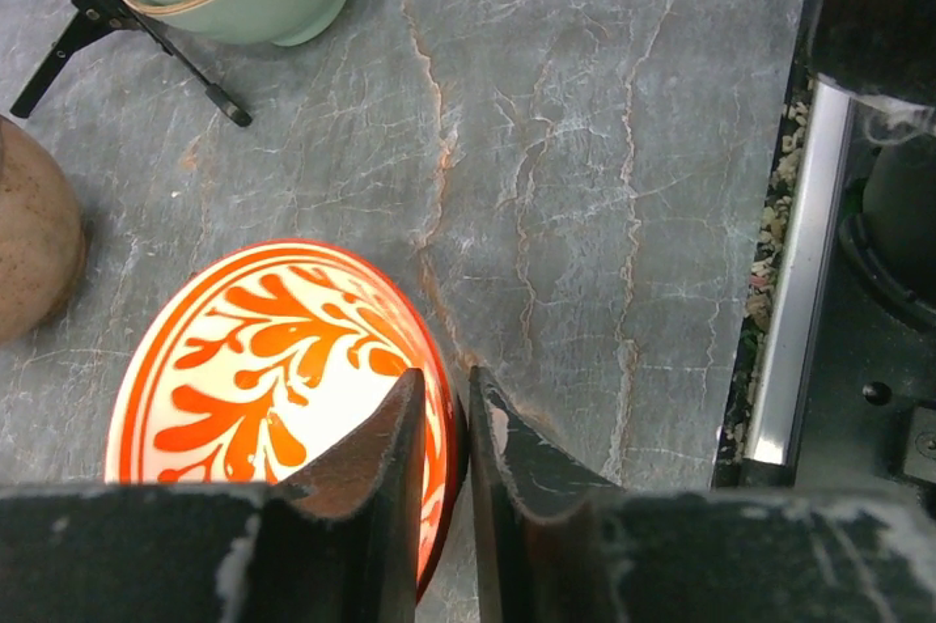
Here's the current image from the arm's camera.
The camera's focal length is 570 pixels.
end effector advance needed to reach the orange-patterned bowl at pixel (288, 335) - 3 centimetres.
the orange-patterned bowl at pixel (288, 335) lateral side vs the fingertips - Left.
